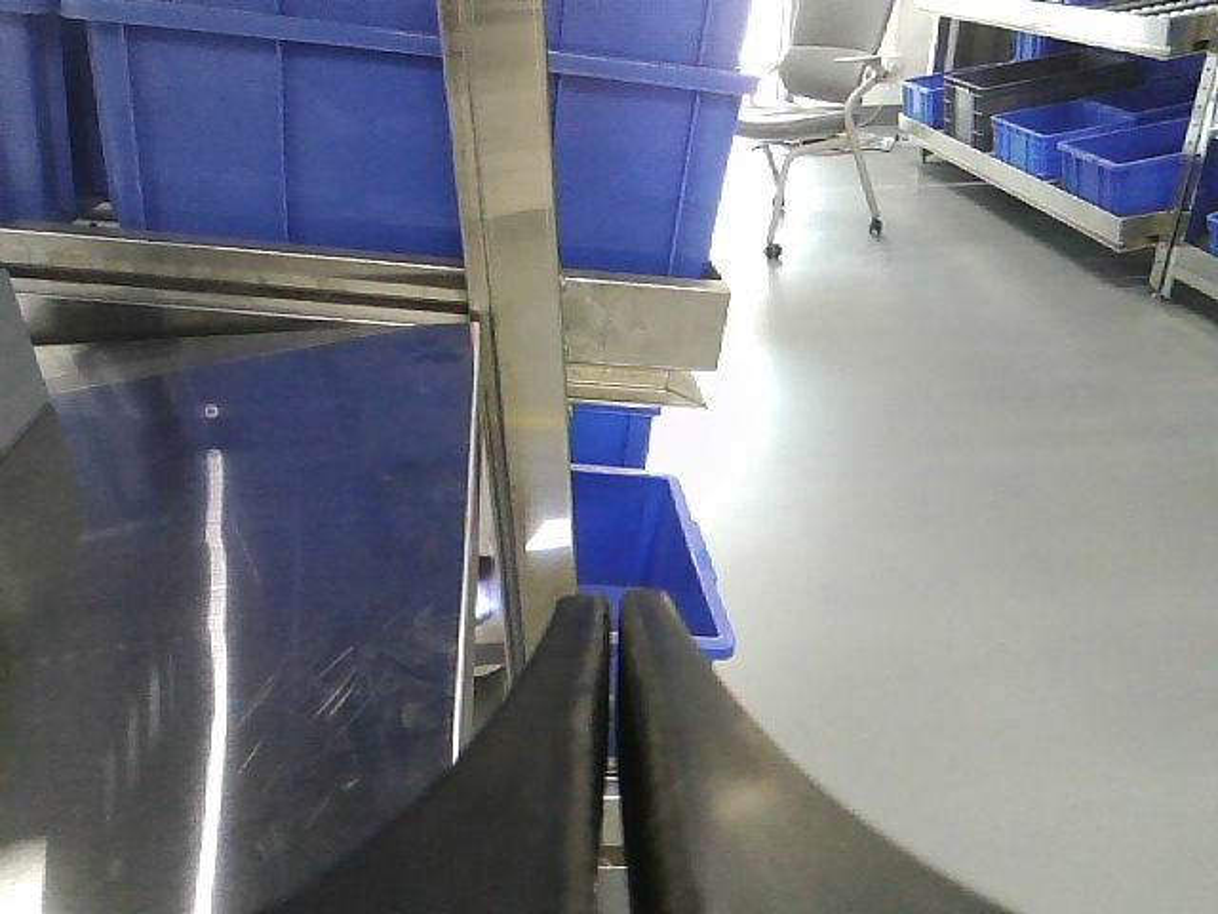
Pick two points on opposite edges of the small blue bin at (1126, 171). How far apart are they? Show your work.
True size ~ 36.6 cm
Edges: (1062, 182), (1184, 162)
Size in the image = sqrt((1184 - 1062)**2 + (182 - 162)**2) = 124 px
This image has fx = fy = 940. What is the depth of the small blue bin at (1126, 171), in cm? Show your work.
Depth = focal length * true size / size in the image = 940 * 36.6 / 124 = 277.5 cm
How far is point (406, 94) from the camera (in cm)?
66.1
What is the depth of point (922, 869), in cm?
6.3
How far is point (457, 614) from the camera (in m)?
0.361
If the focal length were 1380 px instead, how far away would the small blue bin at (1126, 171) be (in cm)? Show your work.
Depth = focal length * true size / size in the image = 1380 * 36.6 / 124 = 407.3 cm
